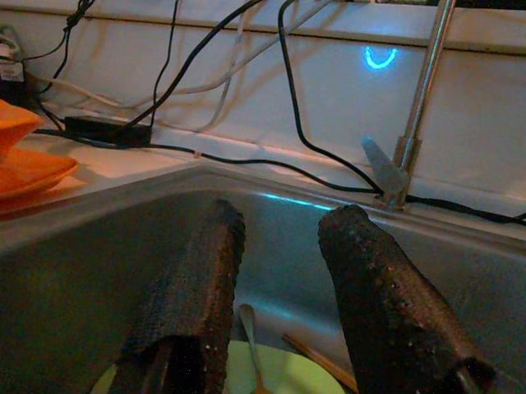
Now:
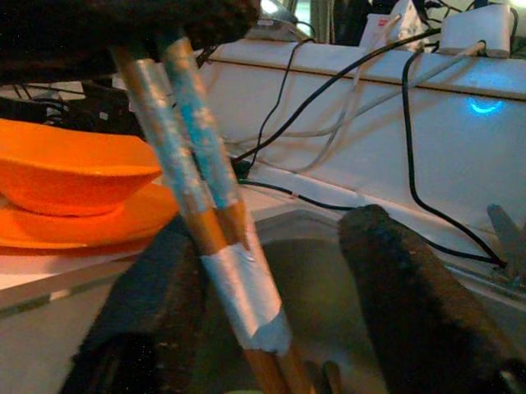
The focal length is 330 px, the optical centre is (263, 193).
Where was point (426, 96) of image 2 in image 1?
[307, 43]
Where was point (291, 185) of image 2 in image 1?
[194, 145]
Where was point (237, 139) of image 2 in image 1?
[133, 103]
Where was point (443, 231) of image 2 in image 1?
[336, 171]
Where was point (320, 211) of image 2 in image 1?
[222, 166]
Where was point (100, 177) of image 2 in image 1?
out of view
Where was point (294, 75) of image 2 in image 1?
[183, 30]
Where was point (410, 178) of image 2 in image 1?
[296, 121]
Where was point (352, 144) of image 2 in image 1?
[246, 96]
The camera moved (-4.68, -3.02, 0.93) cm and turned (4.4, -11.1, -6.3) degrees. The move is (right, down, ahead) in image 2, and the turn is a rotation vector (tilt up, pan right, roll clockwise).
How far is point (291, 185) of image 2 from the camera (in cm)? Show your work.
Same point in image 1: (194, 145)
Lens distortion: small
Corrected for the turn = (194, 145) rotated by (-4.4, 11.1, 6.3) degrees = (263, 168)
Parallax in x = 263 − 291 = -28 px
Pixels from centre = 263 − 263 = 0 px
Depth = (focal length × move right − pixels from centre × move ahead) ÷ parallax = (330 × (-4.68) − 0 × 0.93) ÷ (-28) = (-1544.4 − 0) ÷ (-28) = -1544.4 ÷ (-28) = 55.2 cm
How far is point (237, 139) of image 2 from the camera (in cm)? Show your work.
Same point in image 1: (133, 103)
Lens distortion: small
Corrected for the turn = (133, 103) rotated by (-4.4, 11.1, 6.3) degrees = (212, 124)
Parallax in x = 212 − 237 = -25 px
Pixels from centre = 212 − 263 = -51 px
Depth = (focal length × move right − pixels from centre × move ahead) ÷ parallax = (330 × (-4.68) − (-51) × 0.93) ÷ (-25) = (-1544.4 − (-47.43)) ÷ (-25) = -1496.97 ÷ (-25) = 59.9 cm
